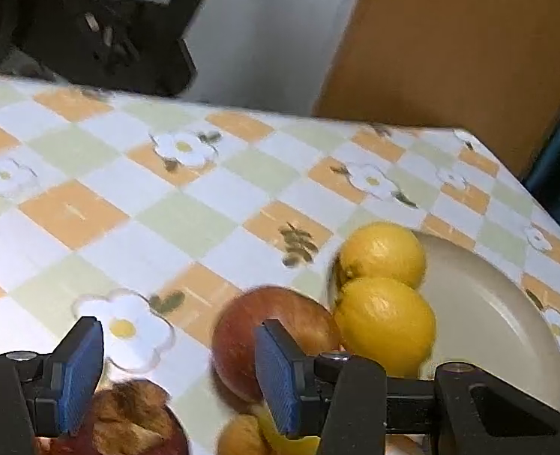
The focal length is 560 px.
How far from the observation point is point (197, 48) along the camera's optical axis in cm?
129.1

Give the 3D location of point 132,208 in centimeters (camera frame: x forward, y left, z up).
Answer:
(37.2, 10.0, 1.3)

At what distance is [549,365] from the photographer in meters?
0.366

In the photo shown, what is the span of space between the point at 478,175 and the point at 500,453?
23.39 inches

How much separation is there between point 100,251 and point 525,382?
30.2 cm

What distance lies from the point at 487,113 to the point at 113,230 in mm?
543

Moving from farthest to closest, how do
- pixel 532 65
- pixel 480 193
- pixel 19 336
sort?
pixel 532 65, pixel 480 193, pixel 19 336

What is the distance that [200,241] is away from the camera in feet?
1.218

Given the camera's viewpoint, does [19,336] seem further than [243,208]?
No

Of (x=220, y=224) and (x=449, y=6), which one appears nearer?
(x=220, y=224)

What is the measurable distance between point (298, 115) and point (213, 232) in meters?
1.040

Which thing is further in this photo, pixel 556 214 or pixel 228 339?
pixel 556 214

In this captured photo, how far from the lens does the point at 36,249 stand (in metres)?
0.310

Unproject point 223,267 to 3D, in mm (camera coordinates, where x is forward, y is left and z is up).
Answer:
(360, 36, -26)

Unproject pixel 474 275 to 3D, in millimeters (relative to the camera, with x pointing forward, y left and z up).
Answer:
(423, -154, -38)

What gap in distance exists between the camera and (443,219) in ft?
1.677

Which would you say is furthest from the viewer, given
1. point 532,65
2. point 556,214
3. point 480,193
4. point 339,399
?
point 556,214

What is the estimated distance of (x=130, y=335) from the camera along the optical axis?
0.292 m

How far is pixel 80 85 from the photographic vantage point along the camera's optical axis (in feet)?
3.571

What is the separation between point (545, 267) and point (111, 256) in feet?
1.350

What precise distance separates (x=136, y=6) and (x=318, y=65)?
47.5 cm

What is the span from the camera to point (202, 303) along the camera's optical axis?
12.98 inches

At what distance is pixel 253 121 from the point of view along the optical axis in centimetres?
53.4
